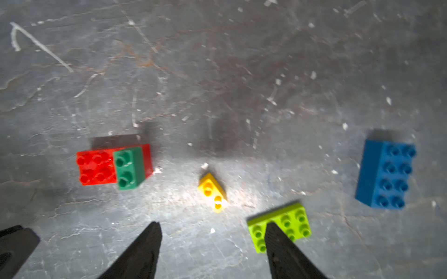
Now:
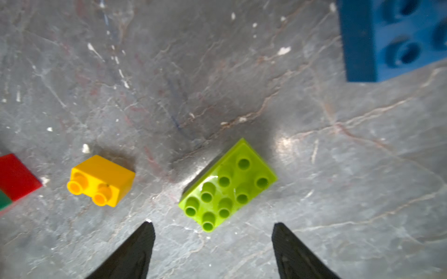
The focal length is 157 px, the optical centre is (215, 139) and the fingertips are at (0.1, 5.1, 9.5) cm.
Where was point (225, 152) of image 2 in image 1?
[286, 206]
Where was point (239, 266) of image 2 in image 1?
out of view
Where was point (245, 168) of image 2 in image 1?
[301, 221]
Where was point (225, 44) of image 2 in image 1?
[311, 156]
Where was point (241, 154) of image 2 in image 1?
[300, 212]
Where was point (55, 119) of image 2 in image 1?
[198, 141]
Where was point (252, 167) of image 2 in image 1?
[305, 222]
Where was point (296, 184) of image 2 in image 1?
[314, 241]
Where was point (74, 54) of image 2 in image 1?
[236, 119]
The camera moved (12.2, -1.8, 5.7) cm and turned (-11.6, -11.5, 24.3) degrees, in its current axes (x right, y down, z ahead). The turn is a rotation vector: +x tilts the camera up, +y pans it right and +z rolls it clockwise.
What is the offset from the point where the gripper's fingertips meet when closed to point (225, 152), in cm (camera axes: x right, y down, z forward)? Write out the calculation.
Match in image 1: (286, 206)
Lens distortion: small
Without the rotation = (286, 206) rotated by (11.6, 11.5, -24.3) degrees = (341, 134)
Shift in x = 341 - 225 = 116 px
Pixels from centre = 341 - 215 = 126 px
Depth = (focal length * move right - pixels from centre * move ahead) / shift = (157 * 12.2 - 126 * 5.7) / 116 = (1915.4 - 718.2) / 116 = 1197.2 / 116 = 10.3 cm
Right of the camera: about 0.6 cm
Down from the camera: about 0.7 cm
From the fingertips = (right, down, depth) - fingertips = (0.6, 0.7, 10.3) - (0.1, 5.1, 9.5) = (0.5, -4.4, 0.8) cm
Is that point where the fingertips would close? no
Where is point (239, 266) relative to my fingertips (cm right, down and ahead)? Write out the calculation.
Match in image 1: out of view, so can't triangulate
Depth: about 13.9 cm
Right of the camera: about 2.1 cm
Down from the camera: about 10.5 cm
From the fingertips = (right, down, depth) - fingertips = (2.1, 10.5, 13.9) - (0.1, 5.1, 9.5) = (2.0, 5.4, 4.4) cm
Is that point where the fingertips would close? no
